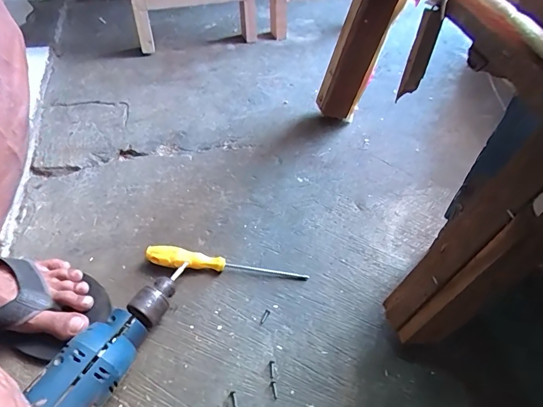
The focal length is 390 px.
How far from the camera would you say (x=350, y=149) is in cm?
73.3

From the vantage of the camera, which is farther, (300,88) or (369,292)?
(300,88)

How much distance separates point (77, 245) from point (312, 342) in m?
0.362

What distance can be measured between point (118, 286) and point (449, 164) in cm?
58.8

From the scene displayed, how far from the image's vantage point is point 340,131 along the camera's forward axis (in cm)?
76.7

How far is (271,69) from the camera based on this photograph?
89.8cm

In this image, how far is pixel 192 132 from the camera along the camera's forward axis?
740mm

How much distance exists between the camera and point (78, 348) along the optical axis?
0.380m

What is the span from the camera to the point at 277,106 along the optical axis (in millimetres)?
814

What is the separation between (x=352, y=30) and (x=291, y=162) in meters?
0.239

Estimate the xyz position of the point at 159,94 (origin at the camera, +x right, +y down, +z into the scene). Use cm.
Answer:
(-23.9, -23.1, 82.7)

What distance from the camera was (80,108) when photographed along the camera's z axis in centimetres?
78.6

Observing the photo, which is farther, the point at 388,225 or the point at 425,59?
the point at 388,225

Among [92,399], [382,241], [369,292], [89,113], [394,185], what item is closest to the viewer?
[92,399]

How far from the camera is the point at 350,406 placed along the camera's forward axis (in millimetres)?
434

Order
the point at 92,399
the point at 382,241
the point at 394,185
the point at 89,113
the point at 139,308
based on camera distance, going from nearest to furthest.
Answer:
the point at 92,399
the point at 139,308
the point at 382,241
the point at 394,185
the point at 89,113

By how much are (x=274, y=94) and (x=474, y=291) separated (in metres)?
0.587

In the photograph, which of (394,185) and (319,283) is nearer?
(319,283)

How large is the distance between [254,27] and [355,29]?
384 millimetres

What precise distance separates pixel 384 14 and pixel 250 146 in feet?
1.009

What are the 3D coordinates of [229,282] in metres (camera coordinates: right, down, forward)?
(-0.058, 0.108, 0.535)

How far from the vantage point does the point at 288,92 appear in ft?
2.759

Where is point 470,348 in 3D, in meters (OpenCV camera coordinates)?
(0.247, 0.180, 0.482)
